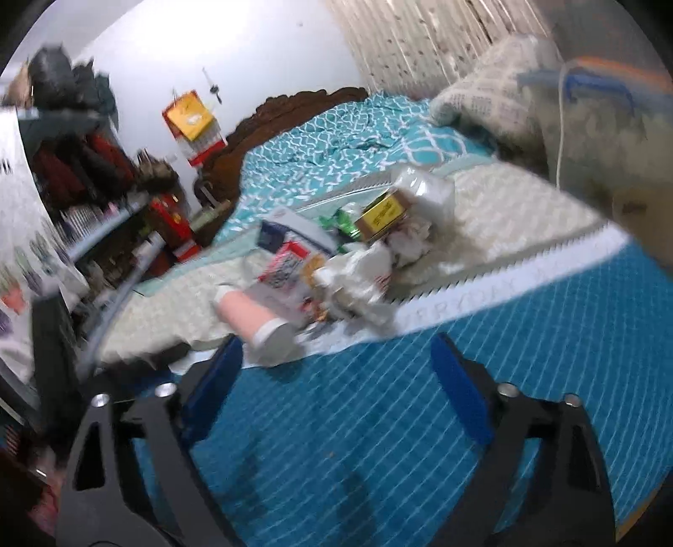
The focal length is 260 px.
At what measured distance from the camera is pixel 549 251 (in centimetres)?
20.9

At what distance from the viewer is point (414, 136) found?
2.426ft

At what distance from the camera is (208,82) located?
1.62 meters

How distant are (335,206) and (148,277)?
1528mm

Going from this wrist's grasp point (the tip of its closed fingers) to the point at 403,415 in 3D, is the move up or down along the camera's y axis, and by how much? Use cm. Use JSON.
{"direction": "down", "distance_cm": 6.8}

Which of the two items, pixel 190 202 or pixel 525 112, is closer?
pixel 525 112

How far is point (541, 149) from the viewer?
436 mm

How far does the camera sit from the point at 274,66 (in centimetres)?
172.9

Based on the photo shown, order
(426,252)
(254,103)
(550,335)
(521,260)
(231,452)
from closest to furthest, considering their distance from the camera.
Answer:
(550,335)
(231,452)
(521,260)
(426,252)
(254,103)

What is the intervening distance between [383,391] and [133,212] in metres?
2.05

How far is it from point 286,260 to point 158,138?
2410 mm

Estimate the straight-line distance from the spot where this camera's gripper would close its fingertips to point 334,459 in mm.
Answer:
102

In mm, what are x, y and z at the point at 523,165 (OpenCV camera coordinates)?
(502, -279, 515)

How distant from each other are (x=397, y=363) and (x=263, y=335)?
12.0 centimetres

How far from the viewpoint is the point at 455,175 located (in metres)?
0.44

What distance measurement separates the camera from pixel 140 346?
0.42 metres

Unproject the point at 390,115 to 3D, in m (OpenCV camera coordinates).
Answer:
(0.382, -1.087, 1.552)

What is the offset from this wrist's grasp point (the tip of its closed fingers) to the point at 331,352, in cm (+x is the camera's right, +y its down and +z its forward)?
(-0.5, 4.2, 10.8)

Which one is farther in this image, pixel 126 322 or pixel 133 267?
pixel 133 267

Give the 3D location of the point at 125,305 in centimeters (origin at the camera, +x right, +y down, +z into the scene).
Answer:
(-70.8, 11.8, 65.3)

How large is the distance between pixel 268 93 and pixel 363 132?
1.31m

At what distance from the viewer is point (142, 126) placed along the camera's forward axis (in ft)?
5.17

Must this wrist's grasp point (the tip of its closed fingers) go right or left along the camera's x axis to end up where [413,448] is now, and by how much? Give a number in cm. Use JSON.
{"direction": "right", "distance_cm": 5.1}

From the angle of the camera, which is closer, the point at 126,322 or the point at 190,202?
the point at 126,322

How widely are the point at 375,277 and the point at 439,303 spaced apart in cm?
6.8

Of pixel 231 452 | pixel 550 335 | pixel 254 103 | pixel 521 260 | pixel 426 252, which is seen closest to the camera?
pixel 550 335

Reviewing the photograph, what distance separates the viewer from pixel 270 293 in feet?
0.87
